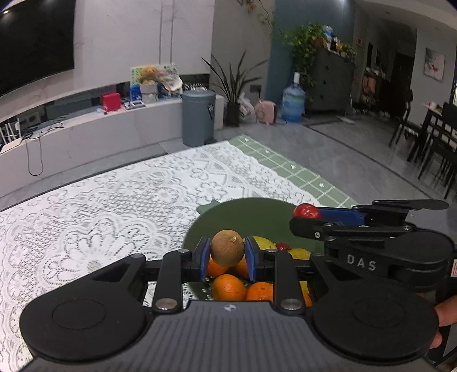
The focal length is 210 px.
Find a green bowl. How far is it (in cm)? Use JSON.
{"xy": [243, 212], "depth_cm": 30.4}
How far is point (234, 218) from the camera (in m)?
0.30
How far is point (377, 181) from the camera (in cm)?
138.9
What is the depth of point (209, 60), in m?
1.70
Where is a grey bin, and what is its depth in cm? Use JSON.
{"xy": [198, 117], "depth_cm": 144.2}
